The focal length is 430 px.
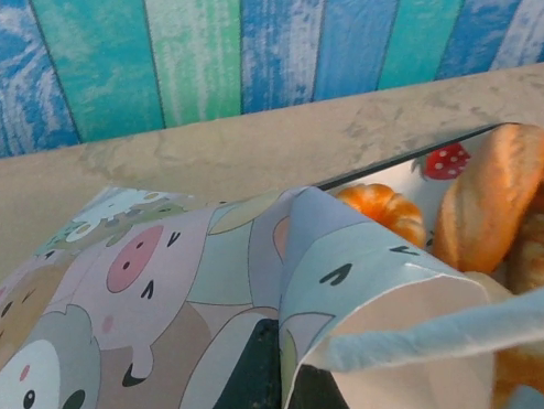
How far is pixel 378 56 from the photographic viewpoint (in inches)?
21.13

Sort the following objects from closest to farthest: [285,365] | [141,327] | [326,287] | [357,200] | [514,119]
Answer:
1. [285,365]
2. [326,287]
3. [141,327]
4. [357,200]
5. [514,119]

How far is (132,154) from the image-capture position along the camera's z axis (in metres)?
0.462

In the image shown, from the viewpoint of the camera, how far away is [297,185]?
1.470 ft

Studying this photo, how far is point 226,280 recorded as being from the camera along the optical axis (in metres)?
0.143

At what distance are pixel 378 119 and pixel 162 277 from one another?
41.5 centimetres

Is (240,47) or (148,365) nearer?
(148,365)

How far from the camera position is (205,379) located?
0.398ft

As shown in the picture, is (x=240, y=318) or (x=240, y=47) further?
(x=240, y=47)

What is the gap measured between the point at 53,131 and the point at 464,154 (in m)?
0.455

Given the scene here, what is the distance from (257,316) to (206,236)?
54 millimetres

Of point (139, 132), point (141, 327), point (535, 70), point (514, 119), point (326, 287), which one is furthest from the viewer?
point (535, 70)

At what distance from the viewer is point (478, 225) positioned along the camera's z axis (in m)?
0.357

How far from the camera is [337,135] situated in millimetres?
499

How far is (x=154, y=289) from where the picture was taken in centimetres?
16.3

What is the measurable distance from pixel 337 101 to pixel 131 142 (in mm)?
253

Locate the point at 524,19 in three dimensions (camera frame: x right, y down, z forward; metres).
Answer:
(0.346, -0.253, 0.571)

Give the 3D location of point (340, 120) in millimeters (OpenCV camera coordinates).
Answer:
(83, -101, 515)

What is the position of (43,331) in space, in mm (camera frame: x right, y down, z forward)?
(-100, 56, 190)

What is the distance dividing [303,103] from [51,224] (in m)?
0.325

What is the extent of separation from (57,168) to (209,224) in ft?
1.101

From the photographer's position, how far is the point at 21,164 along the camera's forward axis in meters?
0.443

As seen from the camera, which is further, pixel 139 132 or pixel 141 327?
pixel 139 132
